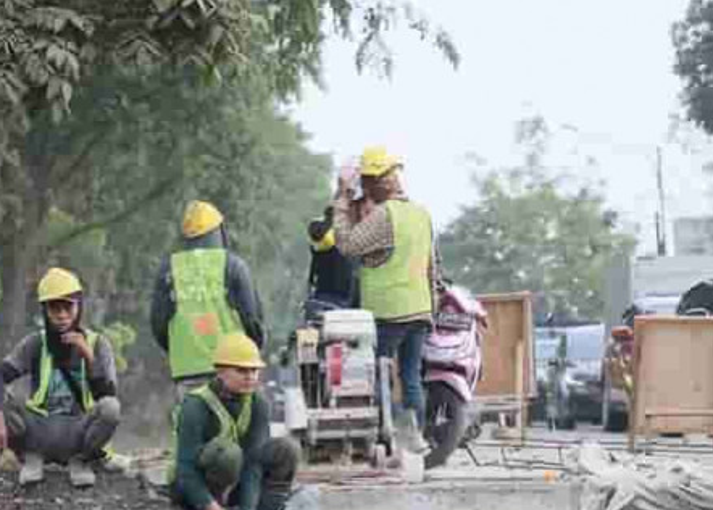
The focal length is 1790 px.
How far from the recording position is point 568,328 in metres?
31.2

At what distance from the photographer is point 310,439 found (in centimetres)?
1110

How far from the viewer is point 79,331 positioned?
10.6 metres

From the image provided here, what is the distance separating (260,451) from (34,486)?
166 centimetres

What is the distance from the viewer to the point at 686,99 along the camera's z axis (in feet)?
116

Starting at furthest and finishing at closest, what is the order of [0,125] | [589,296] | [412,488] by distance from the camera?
[589,296]
[0,125]
[412,488]

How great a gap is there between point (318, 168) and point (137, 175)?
25219mm

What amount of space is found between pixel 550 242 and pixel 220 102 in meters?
49.9

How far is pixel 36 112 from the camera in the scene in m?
12.8

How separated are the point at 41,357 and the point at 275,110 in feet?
79.3

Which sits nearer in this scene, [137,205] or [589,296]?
[137,205]

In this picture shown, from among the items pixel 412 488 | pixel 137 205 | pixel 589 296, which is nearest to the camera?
pixel 412 488

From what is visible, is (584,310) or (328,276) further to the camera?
(584,310)

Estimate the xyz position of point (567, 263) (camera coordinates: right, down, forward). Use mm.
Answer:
(8484, 359, 72422)

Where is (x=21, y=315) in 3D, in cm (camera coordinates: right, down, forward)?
(-503, 91, 2687)

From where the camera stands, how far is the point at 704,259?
2863cm

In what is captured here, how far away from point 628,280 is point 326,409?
711 inches

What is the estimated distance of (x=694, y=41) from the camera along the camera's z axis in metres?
35.2

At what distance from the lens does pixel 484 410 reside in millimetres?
14423

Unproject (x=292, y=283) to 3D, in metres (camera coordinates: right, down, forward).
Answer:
(-2.10, 0.93, 59.00)

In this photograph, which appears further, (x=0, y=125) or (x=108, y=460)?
(x=0, y=125)

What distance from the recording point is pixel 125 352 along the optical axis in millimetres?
38756

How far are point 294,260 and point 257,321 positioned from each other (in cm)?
4484
